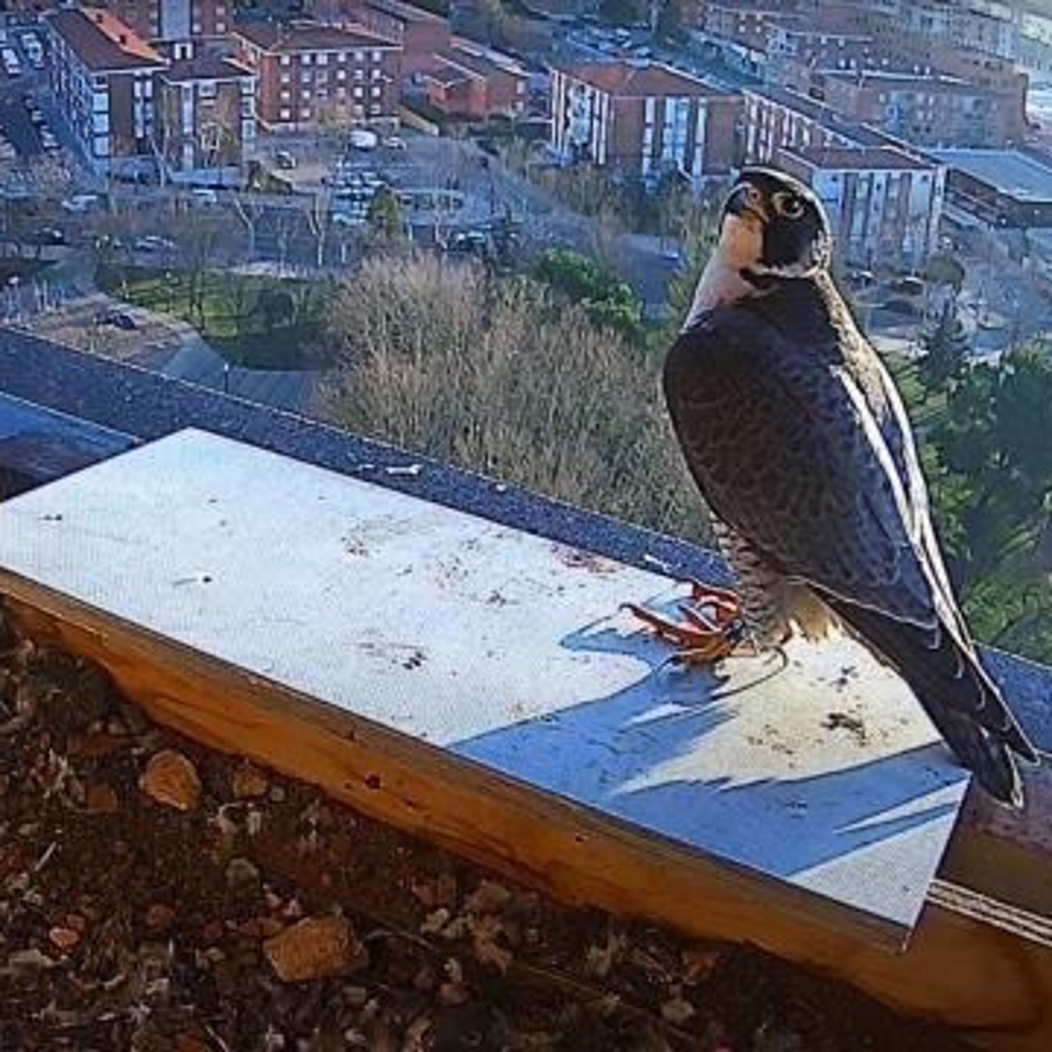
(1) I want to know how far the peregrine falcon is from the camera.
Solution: about 5.7 feet
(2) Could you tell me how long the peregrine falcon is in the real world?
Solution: about 1.4 feet
